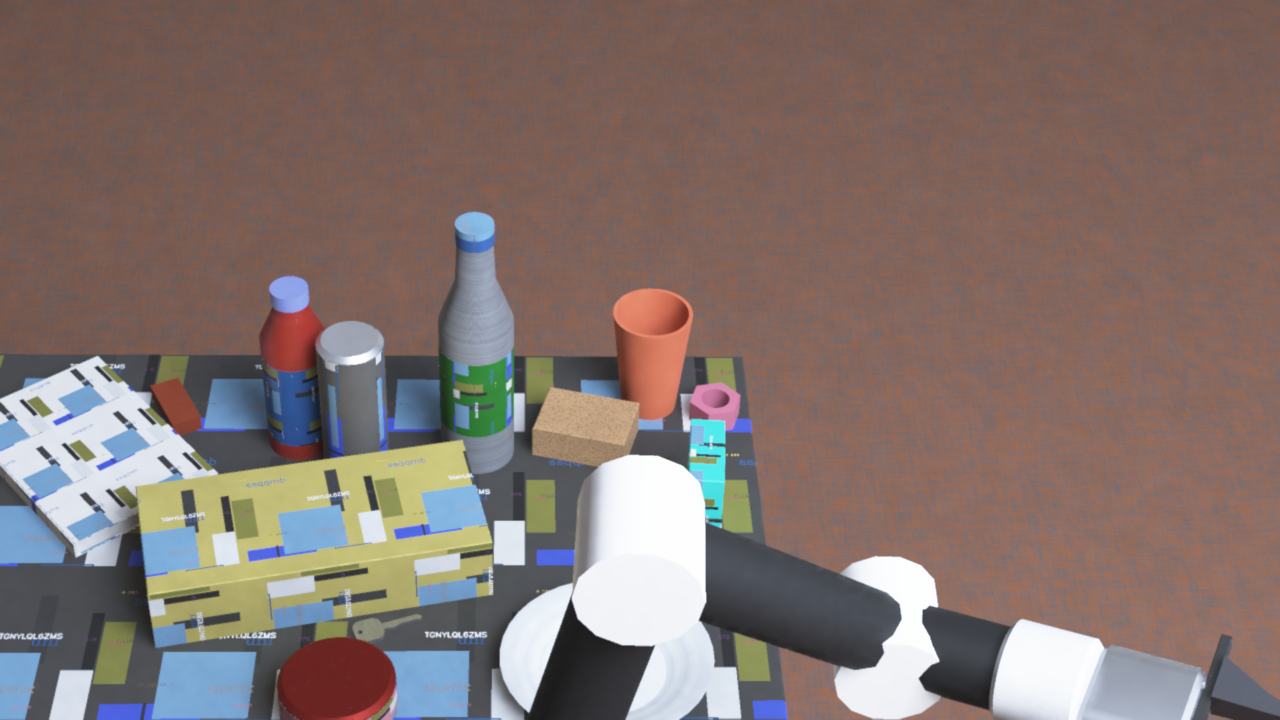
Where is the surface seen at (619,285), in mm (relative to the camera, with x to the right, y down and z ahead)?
(-29, -104, 2957)

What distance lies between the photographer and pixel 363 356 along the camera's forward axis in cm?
163.4

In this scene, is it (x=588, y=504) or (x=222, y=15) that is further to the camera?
(x=222, y=15)

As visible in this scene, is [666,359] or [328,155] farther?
[328,155]

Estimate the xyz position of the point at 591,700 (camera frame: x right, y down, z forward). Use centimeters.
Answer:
(-2.4, 16.9, 104.6)

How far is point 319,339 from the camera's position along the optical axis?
1.648 meters

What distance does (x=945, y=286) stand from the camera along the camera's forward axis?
298.4cm

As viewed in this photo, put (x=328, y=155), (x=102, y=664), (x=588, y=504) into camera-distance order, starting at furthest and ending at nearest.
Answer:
(x=328, y=155), (x=102, y=664), (x=588, y=504)

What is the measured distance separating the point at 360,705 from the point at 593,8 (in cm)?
222.5

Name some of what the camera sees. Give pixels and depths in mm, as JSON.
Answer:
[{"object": "box", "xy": [584, 427], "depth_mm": 1735}]

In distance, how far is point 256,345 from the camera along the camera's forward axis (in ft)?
9.263

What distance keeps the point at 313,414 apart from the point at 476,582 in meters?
0.213

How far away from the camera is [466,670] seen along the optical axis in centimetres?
156.5

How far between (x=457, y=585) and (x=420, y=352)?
1.240 meters

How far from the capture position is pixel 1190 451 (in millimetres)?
2730

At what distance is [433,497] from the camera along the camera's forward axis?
1.624m

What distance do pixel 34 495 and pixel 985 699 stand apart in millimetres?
850

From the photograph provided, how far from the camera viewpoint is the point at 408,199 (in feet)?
10.163
